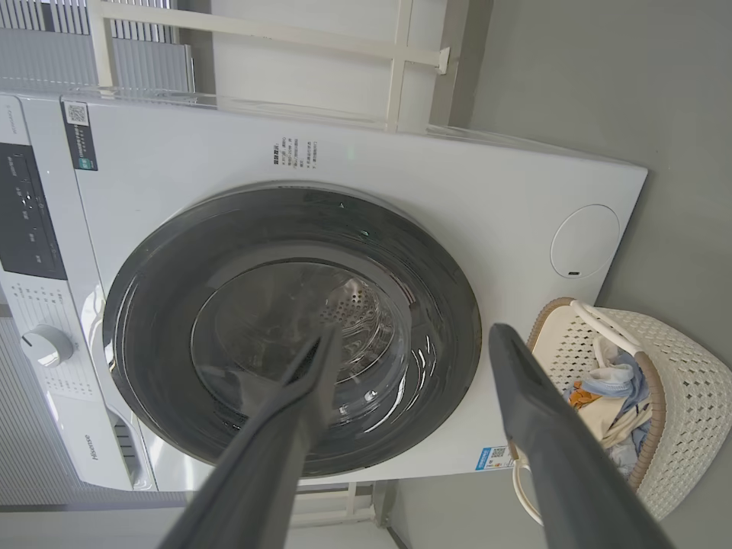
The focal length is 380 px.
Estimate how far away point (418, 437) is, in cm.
57.1
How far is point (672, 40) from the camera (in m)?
0.462
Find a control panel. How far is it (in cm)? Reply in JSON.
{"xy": [11, 205], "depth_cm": 37.9}
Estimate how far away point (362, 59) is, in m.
1.092
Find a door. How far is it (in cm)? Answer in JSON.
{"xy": [290, 327], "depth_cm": 53.2}
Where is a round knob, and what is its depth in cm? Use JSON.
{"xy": [47, 345], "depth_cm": 44.3}
